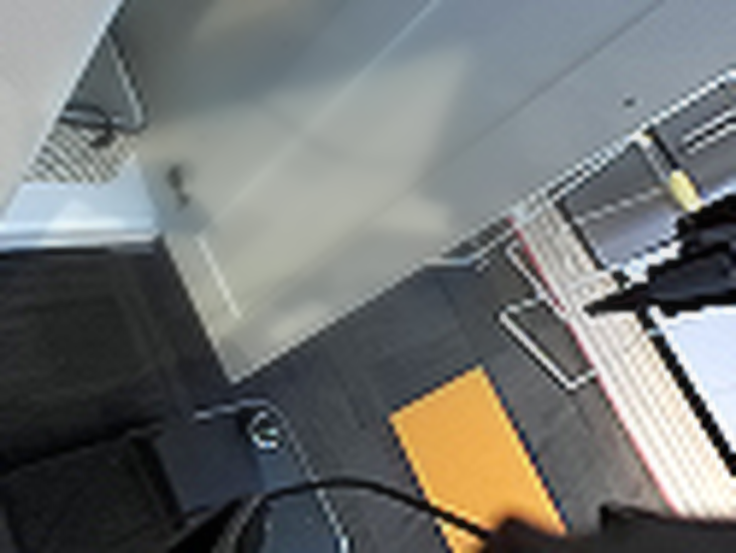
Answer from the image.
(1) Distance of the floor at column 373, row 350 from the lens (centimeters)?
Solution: 159
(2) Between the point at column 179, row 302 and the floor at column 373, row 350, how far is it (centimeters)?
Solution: 63
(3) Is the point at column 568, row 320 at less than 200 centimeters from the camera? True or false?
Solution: false
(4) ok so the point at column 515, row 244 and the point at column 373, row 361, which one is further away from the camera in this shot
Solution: point at column 515, row 244
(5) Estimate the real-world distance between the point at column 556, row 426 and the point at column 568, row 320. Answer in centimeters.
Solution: 80
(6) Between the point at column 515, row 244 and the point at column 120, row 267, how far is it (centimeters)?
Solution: 218
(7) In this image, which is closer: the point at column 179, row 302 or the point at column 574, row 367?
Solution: point at column 179, row 302
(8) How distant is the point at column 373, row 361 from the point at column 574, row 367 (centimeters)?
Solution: 143
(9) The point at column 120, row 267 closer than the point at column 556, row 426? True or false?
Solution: true
